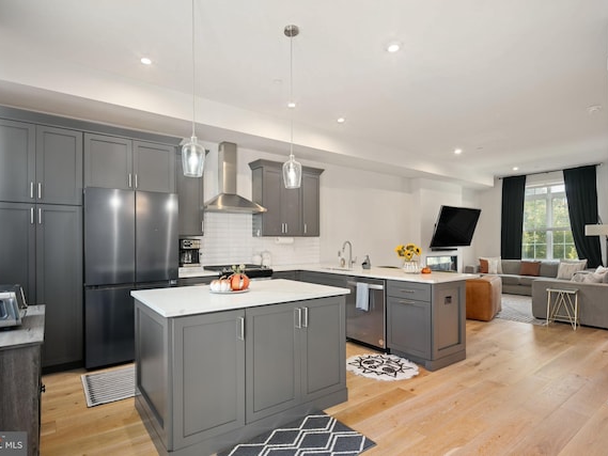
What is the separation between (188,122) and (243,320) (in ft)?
8.62

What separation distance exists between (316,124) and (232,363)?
143 inches

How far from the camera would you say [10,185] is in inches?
125

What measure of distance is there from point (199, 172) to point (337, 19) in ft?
4.99

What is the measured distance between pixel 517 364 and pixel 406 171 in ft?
13.4

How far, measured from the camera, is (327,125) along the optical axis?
5045 millimetres

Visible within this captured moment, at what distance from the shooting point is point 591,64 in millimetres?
3385

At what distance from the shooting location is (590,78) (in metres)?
3.68

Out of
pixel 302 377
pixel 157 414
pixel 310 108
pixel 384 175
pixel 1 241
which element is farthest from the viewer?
pixel 384 175

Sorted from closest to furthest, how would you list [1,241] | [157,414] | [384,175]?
[157,414] < [1,241] < [384,175]

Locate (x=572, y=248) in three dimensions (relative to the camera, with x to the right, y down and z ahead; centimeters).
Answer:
(612, 46, 830)

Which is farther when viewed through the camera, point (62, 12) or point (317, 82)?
point (317, 82)

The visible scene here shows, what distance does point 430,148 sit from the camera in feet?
21.1

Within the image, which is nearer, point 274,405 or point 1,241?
point 274,405

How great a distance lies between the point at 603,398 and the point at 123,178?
4799 mm

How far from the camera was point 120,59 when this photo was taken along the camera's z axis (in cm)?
316

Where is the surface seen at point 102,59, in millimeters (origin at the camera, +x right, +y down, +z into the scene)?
(-1821, -1521, 3164)

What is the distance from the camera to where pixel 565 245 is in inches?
332

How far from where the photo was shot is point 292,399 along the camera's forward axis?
255cm

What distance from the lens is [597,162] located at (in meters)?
7.65

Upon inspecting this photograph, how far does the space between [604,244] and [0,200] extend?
10215 millimetres

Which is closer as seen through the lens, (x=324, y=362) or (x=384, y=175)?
(x=324, y=362)

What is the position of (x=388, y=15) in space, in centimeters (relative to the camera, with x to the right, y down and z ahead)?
(61, -155, 261)
